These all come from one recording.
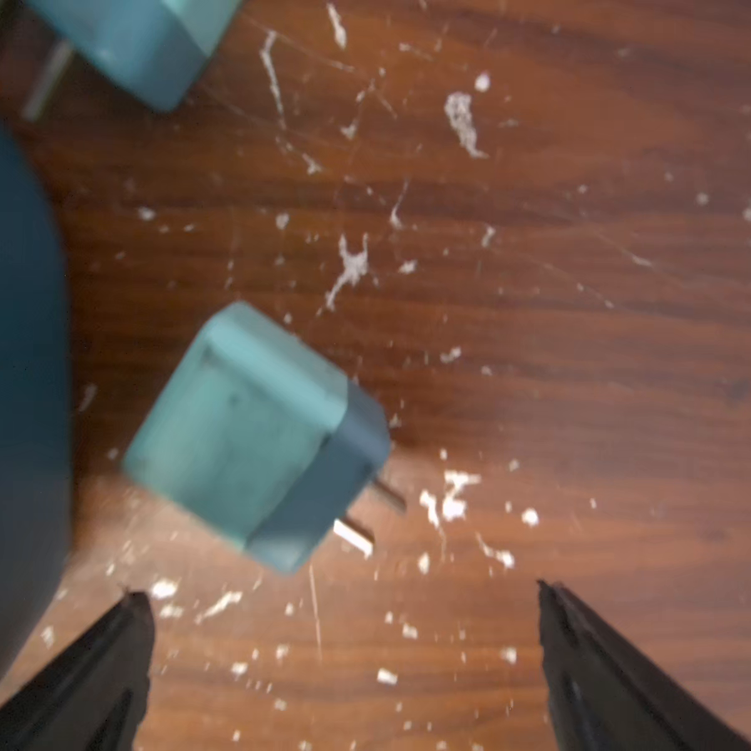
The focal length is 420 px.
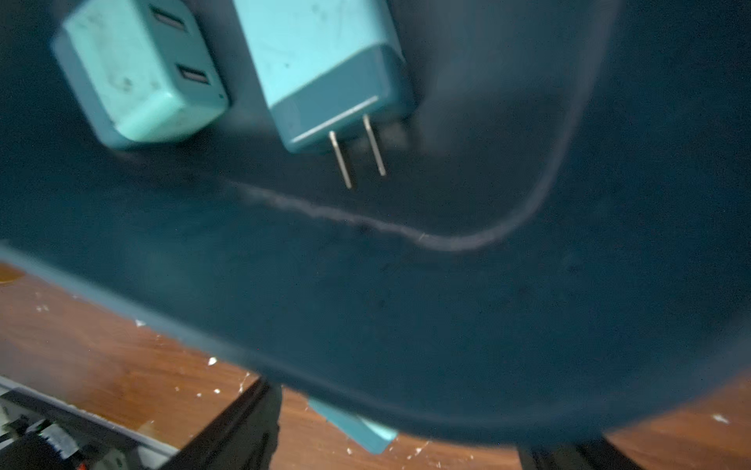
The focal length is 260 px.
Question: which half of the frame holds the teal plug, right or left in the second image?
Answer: left

